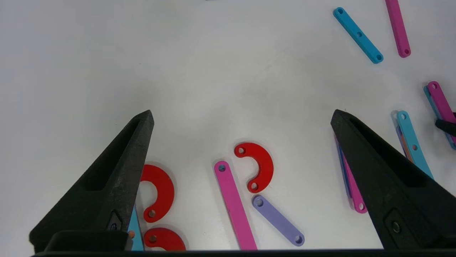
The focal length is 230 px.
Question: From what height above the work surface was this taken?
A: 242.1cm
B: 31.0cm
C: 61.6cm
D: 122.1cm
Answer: B

